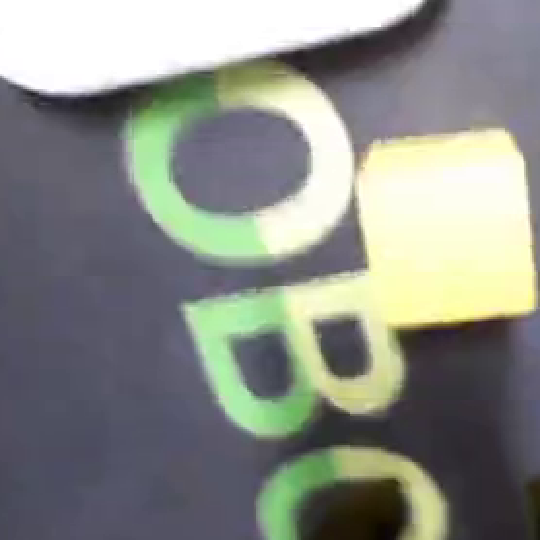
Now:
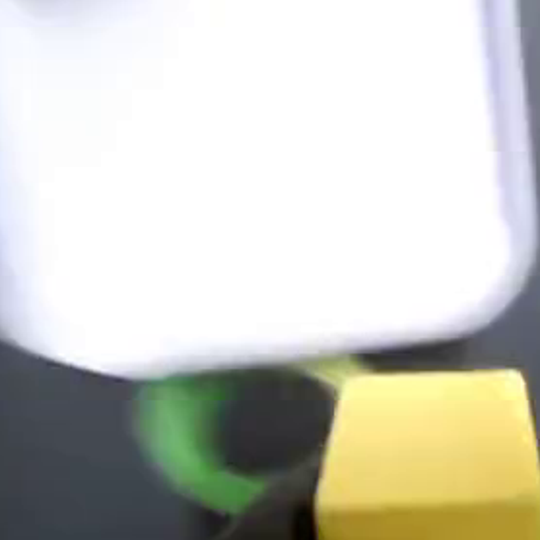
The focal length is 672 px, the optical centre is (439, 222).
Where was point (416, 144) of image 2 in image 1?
out of view
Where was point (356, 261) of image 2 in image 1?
out of view
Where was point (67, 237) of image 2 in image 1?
out of view
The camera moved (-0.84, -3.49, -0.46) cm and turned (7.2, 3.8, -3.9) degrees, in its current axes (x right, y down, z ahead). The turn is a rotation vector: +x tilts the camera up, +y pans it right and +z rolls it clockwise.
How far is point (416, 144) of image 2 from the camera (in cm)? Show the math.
Match in image 1: out of view, so can't triangulate
Depth by eye ≈ 9.8 cm
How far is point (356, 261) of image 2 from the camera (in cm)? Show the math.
Match in image 1: out of view, so can't triangulate
Depth by eye ≈ 10.2 cm
